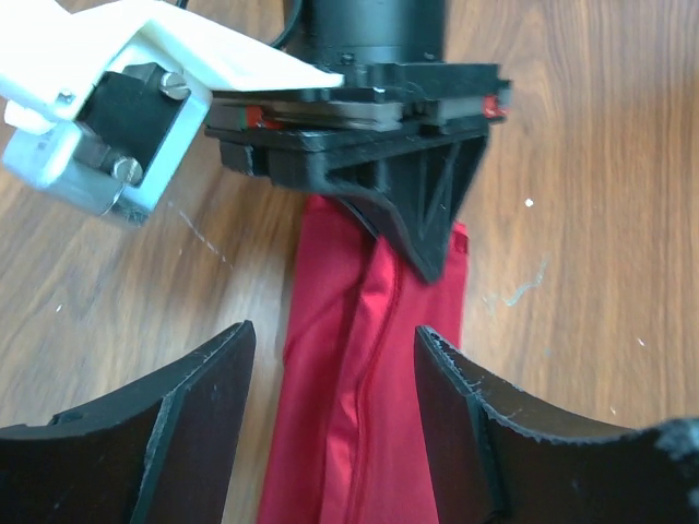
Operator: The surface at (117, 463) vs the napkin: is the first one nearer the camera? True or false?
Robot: true
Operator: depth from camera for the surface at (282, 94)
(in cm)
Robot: 11.3
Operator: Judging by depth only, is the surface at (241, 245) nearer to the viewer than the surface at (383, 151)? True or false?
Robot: false
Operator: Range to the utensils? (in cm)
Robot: not visible
